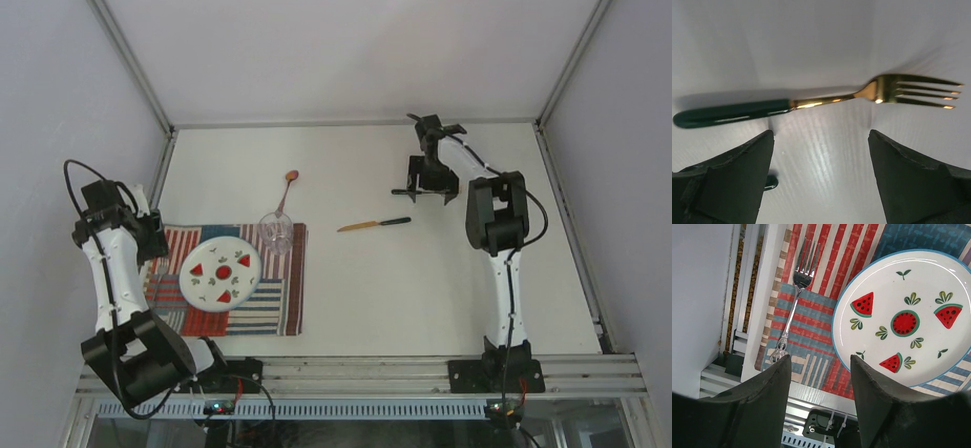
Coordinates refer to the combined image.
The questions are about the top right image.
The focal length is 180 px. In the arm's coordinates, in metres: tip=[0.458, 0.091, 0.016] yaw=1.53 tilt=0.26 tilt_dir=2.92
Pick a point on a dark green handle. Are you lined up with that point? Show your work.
Dark green handle: at (772, 107)
Where the gripper would land: (820, 130)
Error right in the picture ≈ -0.034 m
Error up in the picture ≈ 0.027 m
Picture right, in the arm's axes = (cos(yaw), sin(yaw)) = (cos(1.53), sin(1.53)) = (0.041, 0.999)
Picture up, in the arm's axes = (-sin(yaw), cos(yaw)) = (-0.999, 0.041)
Move = error right * picture right + error up * picture up = -0.034 * (0.041, 0.999) + 0.027 * (-0.999, 0.041) = (-0.028, -0.033) m
Goal = tip + move = (0.458, 0.091) + (-0.028, -0.033) = (0.430, 0.058) m
Distance to move = sqrt((-0.028)^2 + (-0.033)^2) = 0.043 m
Lined up (within 0.02 m)? 0.043 >= 0.02, so no
